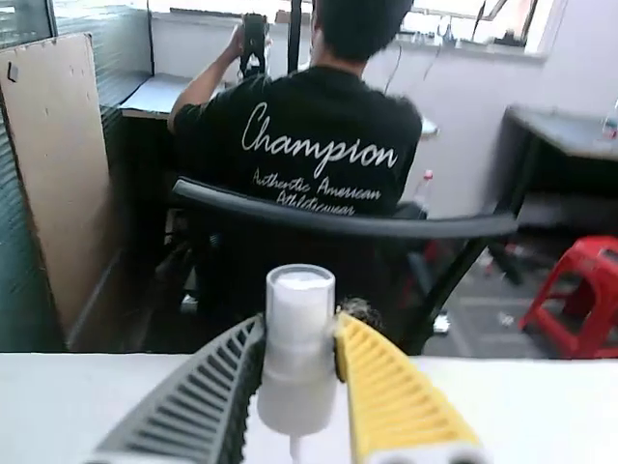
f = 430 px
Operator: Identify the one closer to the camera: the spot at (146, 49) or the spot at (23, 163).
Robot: The spot at (23, 163)
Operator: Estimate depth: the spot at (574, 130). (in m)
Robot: Approx. 1.87 metres
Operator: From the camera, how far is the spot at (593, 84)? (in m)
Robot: Approx. 2.08 metres
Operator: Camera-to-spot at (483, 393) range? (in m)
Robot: Approx. 0.57 metres
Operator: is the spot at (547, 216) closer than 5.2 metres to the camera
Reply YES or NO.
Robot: YES
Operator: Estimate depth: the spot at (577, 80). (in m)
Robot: Approx. 2.07 metres
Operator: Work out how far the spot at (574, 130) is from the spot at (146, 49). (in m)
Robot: Approx. 1.81 metres
